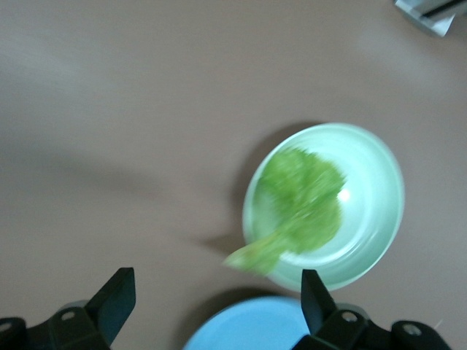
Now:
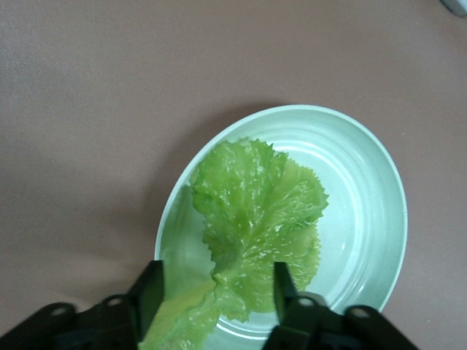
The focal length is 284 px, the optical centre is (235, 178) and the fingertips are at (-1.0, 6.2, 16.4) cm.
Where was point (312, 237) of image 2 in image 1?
[335, 205]
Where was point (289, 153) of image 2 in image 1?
[316, 153]
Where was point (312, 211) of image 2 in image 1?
[333, 188]
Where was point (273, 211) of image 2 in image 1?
[308, 189]
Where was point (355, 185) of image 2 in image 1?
[363, 169]
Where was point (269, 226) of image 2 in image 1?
[307, 199]
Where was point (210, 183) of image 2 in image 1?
[271, 176]
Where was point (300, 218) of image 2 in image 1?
[326, 193]
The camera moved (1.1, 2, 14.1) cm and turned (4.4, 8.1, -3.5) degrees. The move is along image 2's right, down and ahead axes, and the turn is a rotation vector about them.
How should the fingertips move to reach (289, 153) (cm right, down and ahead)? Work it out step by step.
Match in image 1: (316, 153)
Lens distortion: small
With the camera's turn undone = (316, 153) rotated by (-4.4, -8.1, 3.5) degrees = (274, 179)
Disparity in y = 179 - 153 = 26 px
Pixels from centre = 179 - 178 = 1 px
Depth = (focal length * move down - pixels from centre * move ahead) / disparity = (284 * 2 - 1 * 14.1) / 26 = (568 - 14.1) / 26 = 553.9 / 26 = 21.3 cm
Right of the camera = (x - centre x) * depth / focal length = (289 - 235) * 21.3 / 284 = 4.0 cm
Down from the camera = (y - centre y) * depth / focal length = (153 - 178) * 21.3 / 284 = -1.9 cm
Offset = (right, down, depth) - fingertips = (4.0, -1.9, 21.3) - (-1.0, 6.2, 16.4) = (5.0, -8.1, 4.9) cm
Between the fingers? no
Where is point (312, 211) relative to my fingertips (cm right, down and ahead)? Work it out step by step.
Match in image 1: (333, 188)
Lens distortion: small
With the camera's turn undone = (333, 188) rotated by (-4.4, -8.1, 3.5) degrees = (289, 214)
Disparity in x = 289 - 312 = -23 px
Pixels from centre = 289 - 235 = 54 px
Depth = (focal length * move right - pixels from centre * move ahead) / disparity = (284 * 1.1 - 54 * 14.1) / (-23) = (312.4 - 761.4) / (-23) = -449 / (-23) = 19.5 cm
Right of the camera = (x - centre x) * depth / focal length = (312 - 235) * 19.5 / 284 = 5.3 cm
Down from the camera = (y - centre y) * depth / focal length = (211 - 178) * 19.5 / 284 = 2.3 cm
Offset = (right, down, depth) - fingertips = (5.3, 2.3, 19.5) - (-1.0, 6.2, 16.4) = (6.3, -3.9, 3.1) cm
Between the fingers? no
